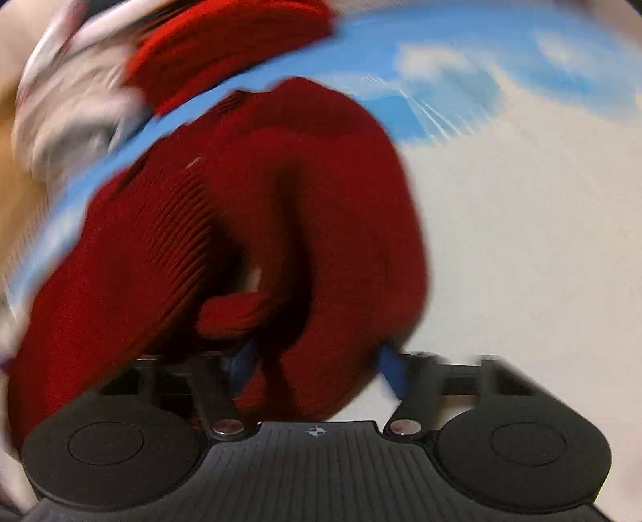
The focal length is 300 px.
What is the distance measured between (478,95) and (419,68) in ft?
0.447

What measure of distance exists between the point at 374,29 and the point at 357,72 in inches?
14.40

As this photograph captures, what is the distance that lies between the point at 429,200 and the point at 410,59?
365 millimetres

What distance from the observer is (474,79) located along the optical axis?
12.41 inches

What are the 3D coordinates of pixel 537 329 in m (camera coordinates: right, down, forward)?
(0.128, 0.034, 0.139)

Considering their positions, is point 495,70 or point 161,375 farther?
point 495,70

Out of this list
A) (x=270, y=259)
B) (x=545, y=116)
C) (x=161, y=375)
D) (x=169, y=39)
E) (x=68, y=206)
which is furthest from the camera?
(x=68, y=206)

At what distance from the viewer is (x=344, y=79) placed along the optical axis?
16.53 inches

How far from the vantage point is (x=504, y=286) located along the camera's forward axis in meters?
0.162

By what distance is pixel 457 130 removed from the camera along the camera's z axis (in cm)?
26.1

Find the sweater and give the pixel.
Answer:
(305, 181)

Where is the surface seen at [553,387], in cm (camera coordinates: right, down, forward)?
(12.8, 6.4, 11.7)

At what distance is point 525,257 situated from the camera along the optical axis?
165 mm

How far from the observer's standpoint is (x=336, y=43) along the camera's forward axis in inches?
23.16

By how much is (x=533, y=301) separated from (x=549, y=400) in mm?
118

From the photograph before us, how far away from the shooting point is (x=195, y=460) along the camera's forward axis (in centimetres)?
4.5

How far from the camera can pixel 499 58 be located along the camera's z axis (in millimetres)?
342

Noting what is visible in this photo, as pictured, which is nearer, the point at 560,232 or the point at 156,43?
the point at 560,232
